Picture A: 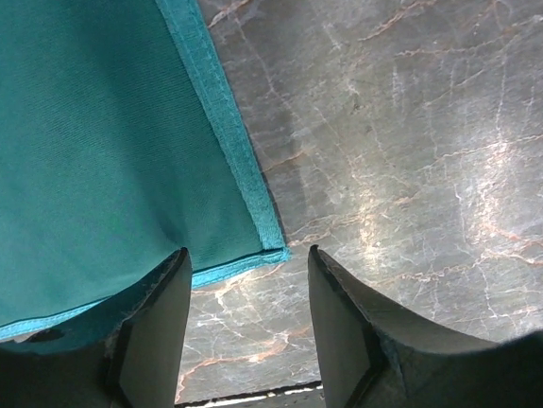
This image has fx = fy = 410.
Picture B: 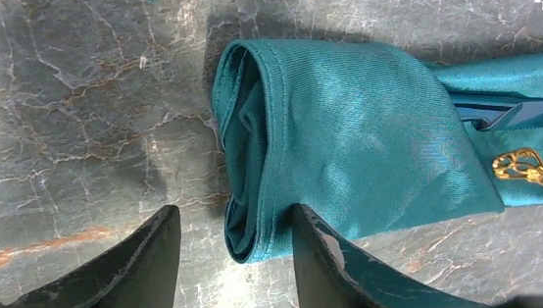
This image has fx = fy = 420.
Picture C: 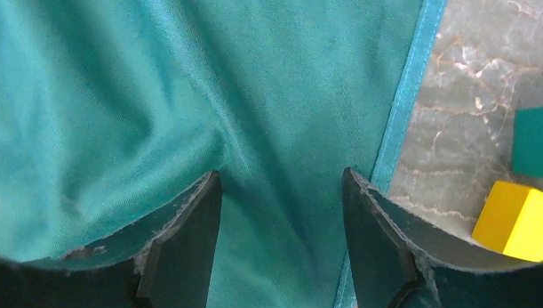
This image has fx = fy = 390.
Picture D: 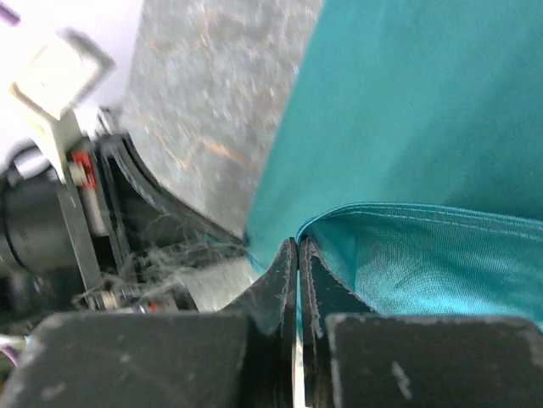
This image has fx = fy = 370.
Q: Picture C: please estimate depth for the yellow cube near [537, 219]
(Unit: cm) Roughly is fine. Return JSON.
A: {"estimate_cm": 12}
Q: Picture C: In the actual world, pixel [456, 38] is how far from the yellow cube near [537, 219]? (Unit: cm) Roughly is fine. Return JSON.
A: {"estimate_cm": 7}
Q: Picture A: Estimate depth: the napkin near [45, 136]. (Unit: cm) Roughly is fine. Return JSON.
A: {"estimate_cm": 12}
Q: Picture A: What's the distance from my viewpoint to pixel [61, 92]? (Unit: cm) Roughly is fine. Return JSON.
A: {"estimate_cm": 11}
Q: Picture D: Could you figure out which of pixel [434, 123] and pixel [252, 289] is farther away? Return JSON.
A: {"estimate": "pixel [434, 123]"}
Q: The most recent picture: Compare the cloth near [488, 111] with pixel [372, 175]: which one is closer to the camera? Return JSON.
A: {"estimate": "cloth near [488, 111]"}
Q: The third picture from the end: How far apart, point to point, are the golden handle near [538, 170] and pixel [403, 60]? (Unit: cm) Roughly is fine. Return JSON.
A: {"estimate_cm": 13}
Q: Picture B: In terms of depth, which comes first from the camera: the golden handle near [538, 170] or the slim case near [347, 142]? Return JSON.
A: {"estimate": "slim case"}
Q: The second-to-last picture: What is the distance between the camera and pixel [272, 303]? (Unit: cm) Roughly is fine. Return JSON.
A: {"estimate_cm": 16}
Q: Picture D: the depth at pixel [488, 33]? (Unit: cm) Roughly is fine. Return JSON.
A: {"estimate_cm": 15}
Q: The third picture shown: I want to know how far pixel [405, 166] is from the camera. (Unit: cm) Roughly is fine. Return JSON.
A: {"estimate_cm": 15}
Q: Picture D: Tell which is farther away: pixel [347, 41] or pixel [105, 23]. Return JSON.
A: {"estimate": "pixel [105, 23]"}
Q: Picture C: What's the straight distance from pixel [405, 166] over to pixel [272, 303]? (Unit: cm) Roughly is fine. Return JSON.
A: {"estimate_cm": 8}
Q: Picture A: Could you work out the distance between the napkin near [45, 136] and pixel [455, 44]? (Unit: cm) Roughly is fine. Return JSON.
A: {"estimate_cm": 12}
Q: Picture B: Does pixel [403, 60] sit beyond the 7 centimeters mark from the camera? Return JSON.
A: {"estimate": true}
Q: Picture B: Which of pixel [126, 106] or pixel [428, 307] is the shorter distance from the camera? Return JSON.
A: {"estimate": "pixel [428, 307]"}
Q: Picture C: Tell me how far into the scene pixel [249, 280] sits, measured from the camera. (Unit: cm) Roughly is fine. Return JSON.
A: {"estimate_cm": 16}
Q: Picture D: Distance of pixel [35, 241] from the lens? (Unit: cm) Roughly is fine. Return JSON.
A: {"estimate_cm": 22}
